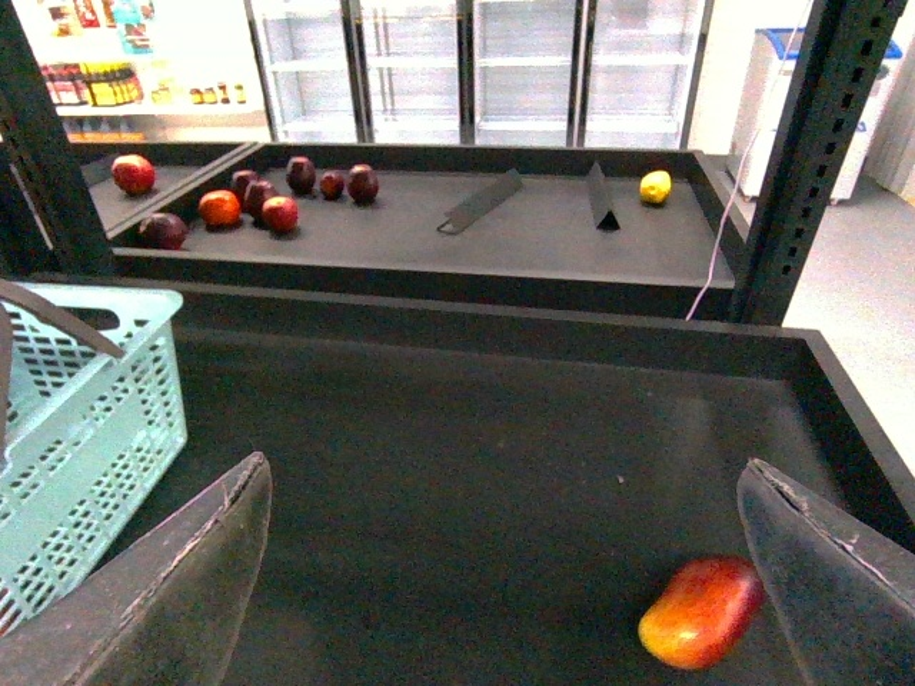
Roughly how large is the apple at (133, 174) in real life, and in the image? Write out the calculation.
Physical span ≈ 10.1 cm
Endpoints: (133, 155), (133, 195)
Apparent span = 195 - 155 = 40 px
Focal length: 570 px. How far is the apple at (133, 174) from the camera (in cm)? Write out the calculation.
Depth = focal length × physical span / apparent span = 570 × 10.1 / 40 = 143.9 cm
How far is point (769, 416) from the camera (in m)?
0.702
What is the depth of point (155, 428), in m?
0.585
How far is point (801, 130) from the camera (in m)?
0.639
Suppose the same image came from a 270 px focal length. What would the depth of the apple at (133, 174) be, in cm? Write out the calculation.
Depth = focal length × physical span / apparent span = 270 × 10.1 / 40 = 68.2 cm
